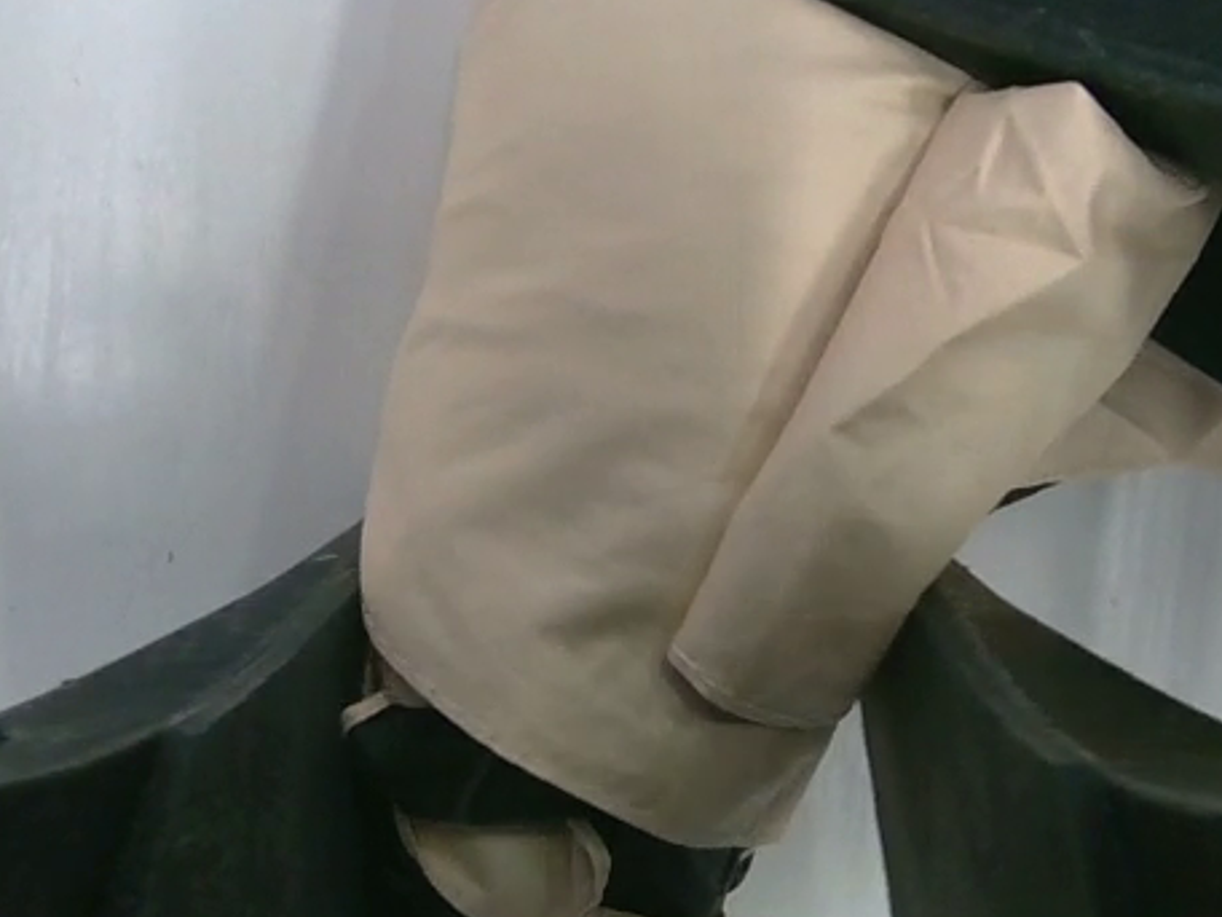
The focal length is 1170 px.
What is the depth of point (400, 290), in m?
0.152
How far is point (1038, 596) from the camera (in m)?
0.190
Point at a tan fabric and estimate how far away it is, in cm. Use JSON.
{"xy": [810, 269], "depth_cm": 10.1}
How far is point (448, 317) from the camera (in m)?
0.109
